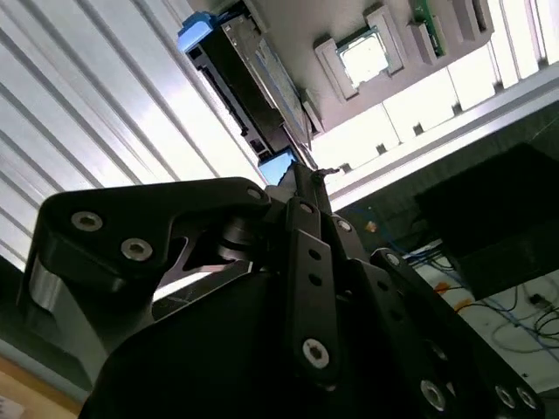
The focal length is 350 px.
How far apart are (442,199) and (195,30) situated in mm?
1269

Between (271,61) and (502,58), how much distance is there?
0.714 feet

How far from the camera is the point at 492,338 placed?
1650 millimetres

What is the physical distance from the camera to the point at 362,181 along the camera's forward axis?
1.217 ft

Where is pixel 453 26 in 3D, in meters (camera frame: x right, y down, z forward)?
(0.146, -0.150, 0.284)

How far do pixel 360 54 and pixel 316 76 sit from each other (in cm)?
4.1

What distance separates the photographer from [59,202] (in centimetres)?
7.3

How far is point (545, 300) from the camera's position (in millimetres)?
1533

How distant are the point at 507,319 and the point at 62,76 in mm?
1902

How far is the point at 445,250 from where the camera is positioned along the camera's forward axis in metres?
1.121

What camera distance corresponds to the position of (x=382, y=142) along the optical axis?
0.349 metres

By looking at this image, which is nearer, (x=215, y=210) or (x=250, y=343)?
(x=250, y=343)

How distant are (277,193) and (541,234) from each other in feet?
3.543

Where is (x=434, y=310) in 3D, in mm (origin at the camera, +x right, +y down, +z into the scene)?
(46, 30, 101)

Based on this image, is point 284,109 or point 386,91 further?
point 386,91

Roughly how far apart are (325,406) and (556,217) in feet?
3.644

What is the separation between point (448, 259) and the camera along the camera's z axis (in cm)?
120.6

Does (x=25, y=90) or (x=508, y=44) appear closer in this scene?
(x=508, y=44)

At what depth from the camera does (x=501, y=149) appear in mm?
1200

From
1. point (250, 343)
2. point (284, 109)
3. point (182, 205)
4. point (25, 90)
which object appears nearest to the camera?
point (250, 343)

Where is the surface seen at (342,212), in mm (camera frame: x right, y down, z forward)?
(248, 19, 1334)

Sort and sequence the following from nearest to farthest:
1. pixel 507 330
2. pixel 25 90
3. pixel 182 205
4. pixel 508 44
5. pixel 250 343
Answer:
pixel 250 343 → pixel 182 205 → pixel 508 44 → pixel 25 90 → pixel 507 330

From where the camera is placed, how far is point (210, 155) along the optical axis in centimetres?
35.6
